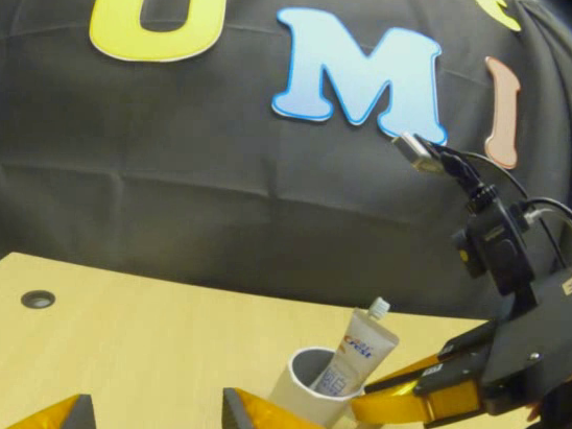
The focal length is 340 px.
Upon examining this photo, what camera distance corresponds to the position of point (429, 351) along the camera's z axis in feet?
2.035

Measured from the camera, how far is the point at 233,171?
2.294 ft

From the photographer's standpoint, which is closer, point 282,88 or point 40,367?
point 40,367

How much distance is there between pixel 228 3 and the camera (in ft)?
2.072

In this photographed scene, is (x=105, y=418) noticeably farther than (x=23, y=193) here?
No

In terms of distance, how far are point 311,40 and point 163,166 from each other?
1.612 feet

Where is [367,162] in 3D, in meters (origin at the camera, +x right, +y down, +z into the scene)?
(0.195, -0.134, 0.741)

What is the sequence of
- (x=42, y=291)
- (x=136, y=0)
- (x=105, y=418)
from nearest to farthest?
(x=105, y=418)
(x=42, y=291)
(x=136, y=0)

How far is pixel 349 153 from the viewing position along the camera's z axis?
2.408 ft

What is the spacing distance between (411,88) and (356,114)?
0.580 ft

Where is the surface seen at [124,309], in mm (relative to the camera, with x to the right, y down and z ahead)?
(-254, 176, 466)

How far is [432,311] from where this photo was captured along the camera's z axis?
2.795 feet

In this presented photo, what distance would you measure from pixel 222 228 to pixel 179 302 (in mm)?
226

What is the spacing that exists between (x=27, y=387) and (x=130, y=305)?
0.259m

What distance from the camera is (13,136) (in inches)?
22.36

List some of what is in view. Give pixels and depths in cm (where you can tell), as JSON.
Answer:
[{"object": "cup", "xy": [300, 381]}, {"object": "black cloth wall", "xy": [160, 182], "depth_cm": 67.1}]

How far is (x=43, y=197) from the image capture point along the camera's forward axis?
2.020 feet

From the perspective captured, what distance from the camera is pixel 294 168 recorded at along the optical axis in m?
0.722
